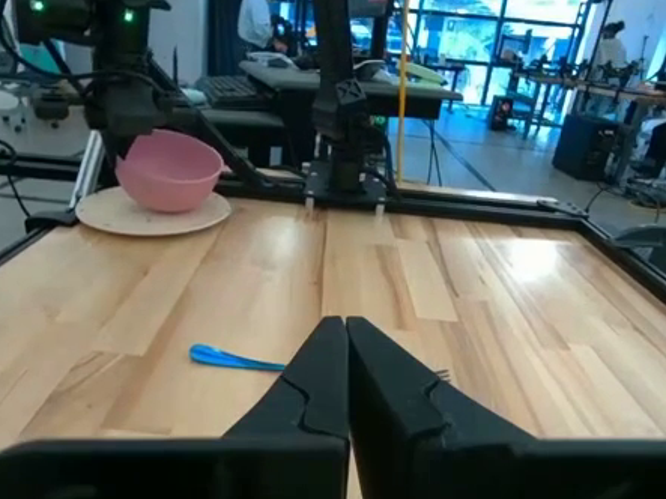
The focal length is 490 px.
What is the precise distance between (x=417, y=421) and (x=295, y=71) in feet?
4.23

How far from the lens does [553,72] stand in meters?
5.03

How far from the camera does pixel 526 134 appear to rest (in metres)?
5.68

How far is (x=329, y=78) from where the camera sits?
0.69 m

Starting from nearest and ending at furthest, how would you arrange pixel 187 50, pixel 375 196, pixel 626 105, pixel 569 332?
1. pixel 569 332
2. pixel 375 196
3. pixel 626 105
4. pixel 187 50

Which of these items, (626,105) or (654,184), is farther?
(626,105)

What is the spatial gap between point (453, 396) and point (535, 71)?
5663mm

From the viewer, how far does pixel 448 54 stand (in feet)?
16.49

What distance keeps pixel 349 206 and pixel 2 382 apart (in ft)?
1.75

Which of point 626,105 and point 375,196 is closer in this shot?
point 375,196

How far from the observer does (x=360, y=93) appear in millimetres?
710

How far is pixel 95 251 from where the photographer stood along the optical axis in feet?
1.77

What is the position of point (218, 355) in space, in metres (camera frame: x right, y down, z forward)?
(-0.094, 0.087, 0.393)

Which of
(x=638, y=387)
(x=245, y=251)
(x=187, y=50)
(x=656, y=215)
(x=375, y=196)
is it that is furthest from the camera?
(x=187, y=50)

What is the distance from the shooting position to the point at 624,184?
468.7cm

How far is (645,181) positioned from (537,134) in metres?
1.52

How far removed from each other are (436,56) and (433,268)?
492.0cm

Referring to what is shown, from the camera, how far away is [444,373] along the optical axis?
0.41m

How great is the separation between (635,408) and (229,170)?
0.64m

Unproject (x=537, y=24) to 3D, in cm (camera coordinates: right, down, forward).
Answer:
(204.6, -225.8, 501.7)

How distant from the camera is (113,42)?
1.669ft

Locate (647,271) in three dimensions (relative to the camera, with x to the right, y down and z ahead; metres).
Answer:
(0.393, 0.027, 0.631)
